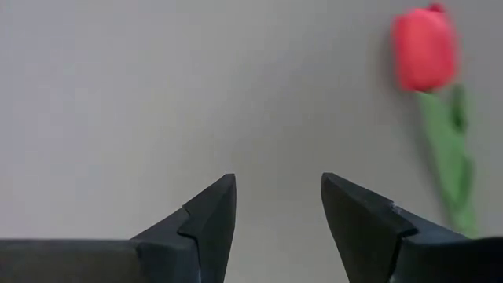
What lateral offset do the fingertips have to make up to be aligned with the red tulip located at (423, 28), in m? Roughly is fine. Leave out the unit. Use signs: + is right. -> +0.08
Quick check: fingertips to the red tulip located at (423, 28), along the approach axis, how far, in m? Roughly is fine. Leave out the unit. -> 0.06
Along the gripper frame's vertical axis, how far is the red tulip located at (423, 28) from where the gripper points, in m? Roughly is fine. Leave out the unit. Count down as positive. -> -0.07
